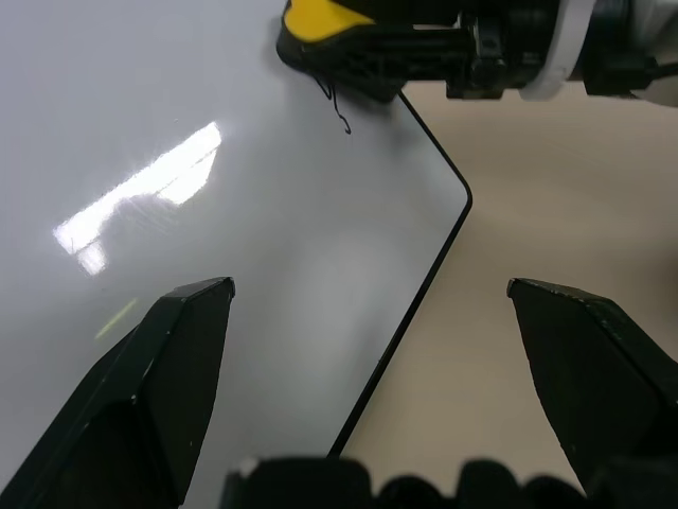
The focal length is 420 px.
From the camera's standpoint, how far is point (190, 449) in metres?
0.073

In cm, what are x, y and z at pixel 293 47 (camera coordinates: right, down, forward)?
(-1.9, -9.1, 17.9)

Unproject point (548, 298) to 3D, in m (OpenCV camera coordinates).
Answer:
(0.044, 0.009, 0.088)

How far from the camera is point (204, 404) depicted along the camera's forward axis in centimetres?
8.1

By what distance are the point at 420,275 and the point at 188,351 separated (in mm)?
146

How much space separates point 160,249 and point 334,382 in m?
0.079

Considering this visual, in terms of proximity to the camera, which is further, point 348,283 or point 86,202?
point 348,283

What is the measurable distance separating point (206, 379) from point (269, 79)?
139 millimetres

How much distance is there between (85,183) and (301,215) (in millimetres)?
77

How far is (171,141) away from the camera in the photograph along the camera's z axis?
14.4 cm

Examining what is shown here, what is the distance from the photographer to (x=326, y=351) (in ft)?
0.529

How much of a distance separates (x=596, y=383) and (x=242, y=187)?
12.7cm

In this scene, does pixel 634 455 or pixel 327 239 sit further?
pixel 327 239

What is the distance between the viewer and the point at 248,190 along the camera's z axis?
158mm

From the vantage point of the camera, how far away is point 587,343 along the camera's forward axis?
0.074 m

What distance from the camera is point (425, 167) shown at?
0.749ft

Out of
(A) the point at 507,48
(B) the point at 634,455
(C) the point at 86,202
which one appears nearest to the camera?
(B) the point at 634,455

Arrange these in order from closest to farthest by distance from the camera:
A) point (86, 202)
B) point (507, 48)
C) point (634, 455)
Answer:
point (634, 455), point (86, 202), point (507, 48)

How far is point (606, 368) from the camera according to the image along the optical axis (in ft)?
0.225

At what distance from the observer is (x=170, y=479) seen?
0.216 feet

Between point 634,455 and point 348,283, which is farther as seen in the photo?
point 348,283

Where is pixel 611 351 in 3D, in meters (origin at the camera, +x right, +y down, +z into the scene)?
(0.045, 0.015, 0.068)

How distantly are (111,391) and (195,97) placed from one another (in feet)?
0.414
